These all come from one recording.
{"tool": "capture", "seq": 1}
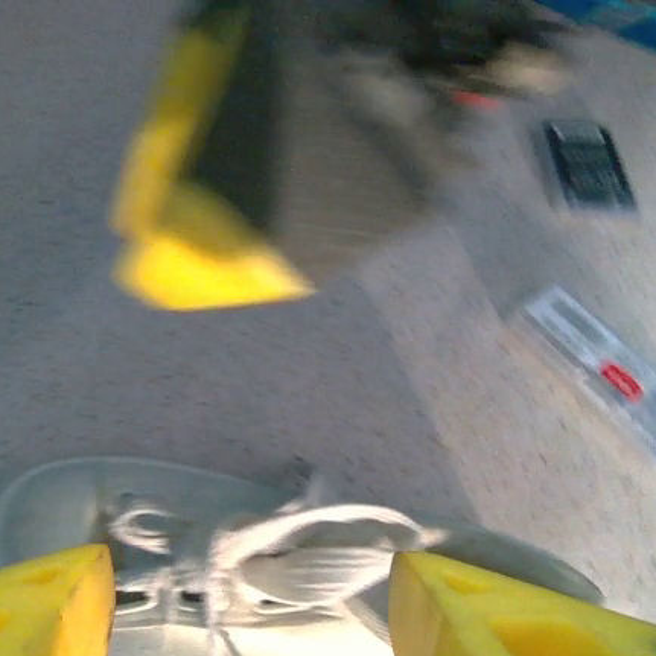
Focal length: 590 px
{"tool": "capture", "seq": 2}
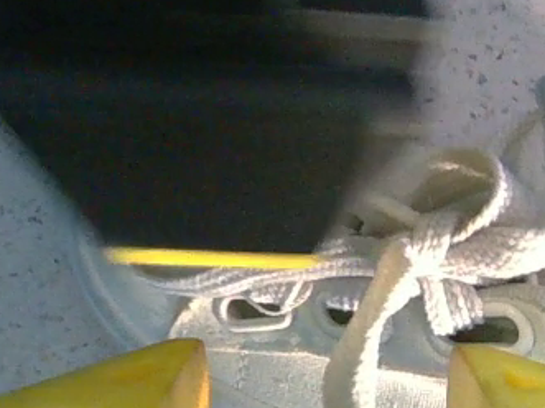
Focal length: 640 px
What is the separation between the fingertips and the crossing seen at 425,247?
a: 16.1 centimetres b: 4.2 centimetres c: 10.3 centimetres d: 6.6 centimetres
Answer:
b
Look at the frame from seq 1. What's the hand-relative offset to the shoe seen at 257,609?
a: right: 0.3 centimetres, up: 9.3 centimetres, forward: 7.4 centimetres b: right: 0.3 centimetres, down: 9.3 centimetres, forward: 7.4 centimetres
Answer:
b
